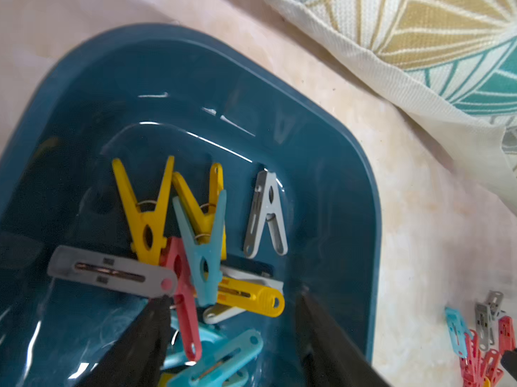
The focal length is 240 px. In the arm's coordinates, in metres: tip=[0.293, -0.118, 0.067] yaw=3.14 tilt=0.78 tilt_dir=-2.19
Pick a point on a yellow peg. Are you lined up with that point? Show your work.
Yellow peg: at (148, 221)
Where the gripper would land, going straight down: (205, 290)
Offset right in the picture ≈ -0.025 m
Offset up in the picture ≈ 0.032 m
Picture right, in the arm's axes = (cos(yaw), sin(yaw)) = (cos(3.14), sin(3.14)) = (-1.000, 0.002)
Picture up, in the arm's axes = (-sin(yaw), cos(yaw)) = (-0.002, -1.000)
Move = offset right · picture right + offset up · picture up = -0.025 · (-1.000, 0.002) + 0.032 · (-0.002, -1.000) = (0.025, -0.032) m
New position = tip + move = (0.293, -0.118) + (0.025, -0.032) = (0.318, -0.150) m
Distance to move = √(0.025² + (-0.032)²) = 0.041 m
Lined up (within 0.02 m)? 0.041 ≥ 0.02, so no
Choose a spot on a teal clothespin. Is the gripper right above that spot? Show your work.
Teal clothespin: at (457, 325)
Where the gripper would land, going straight down: (205, 290)
Offset right in the picture ≈ 0.345 m
Offset up in the picture ≈ -0.095 m
Picture right, in the arm's axes = (cos(yaw), sin(yaw)) = (cos(3.14), sin(3.14)) = (-1.000, 0.002)
Picture up, in the arm's axes = (-sin(yaw), cos(yaw)) = (-0.002, -1.000)
Move = offset right · picture right + offset up · picture up = 0.345 · (-1.000, 0.002) + (-0.095) · (-0.002, -1.000) = (-0.345, 0.096) m
New position = tip + move = (0.293, -0.118) + (-0.345, 0.096) = (-0.052, -0.022) m
Distance to move = √((-0.345)² + 0.096²) = 0.358 m
Lined up (within 0.02 m)? 0.358 ≥ 0.02, so no
